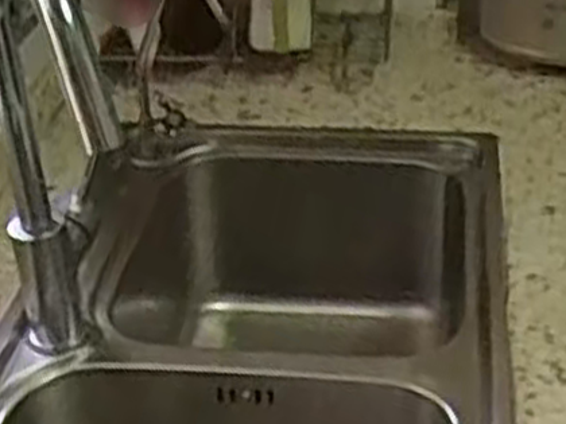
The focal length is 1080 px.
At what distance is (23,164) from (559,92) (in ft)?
2.06

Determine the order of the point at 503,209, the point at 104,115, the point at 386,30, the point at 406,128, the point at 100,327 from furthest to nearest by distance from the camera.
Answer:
the point at 386,30 > the point at 406,128 > the point at 503,209 > the point at 100,327 > the point at 104,115

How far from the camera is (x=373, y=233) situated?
1.10 m

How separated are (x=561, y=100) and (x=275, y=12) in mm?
324

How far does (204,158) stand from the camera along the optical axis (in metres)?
1.08

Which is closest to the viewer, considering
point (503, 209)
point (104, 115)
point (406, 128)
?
point (104, 115)

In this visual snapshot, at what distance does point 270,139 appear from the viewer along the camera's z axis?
1.10 m

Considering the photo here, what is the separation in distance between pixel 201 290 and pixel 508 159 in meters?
0.35

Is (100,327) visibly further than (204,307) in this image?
No

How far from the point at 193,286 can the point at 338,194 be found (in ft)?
0.61

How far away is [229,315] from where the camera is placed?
1.16 m

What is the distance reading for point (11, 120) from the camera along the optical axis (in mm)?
757

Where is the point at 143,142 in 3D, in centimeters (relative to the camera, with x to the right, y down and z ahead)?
(-13.6, -6.9, 106.0)

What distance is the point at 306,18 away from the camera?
3.688ft

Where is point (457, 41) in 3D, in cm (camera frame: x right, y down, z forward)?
(20.6, -20.2, 125.6)

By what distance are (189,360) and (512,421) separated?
0.25 metres

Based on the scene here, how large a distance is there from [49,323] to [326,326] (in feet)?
1.26

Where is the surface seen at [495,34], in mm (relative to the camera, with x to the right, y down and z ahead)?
(244, -205, 1220)

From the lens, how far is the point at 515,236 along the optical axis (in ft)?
3.10

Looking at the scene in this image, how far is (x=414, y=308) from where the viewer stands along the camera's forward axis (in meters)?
1.10

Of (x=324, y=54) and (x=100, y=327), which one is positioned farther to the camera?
(x=324, y=54)

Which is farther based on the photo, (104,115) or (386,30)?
(386,30)

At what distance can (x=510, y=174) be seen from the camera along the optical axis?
102.2cm
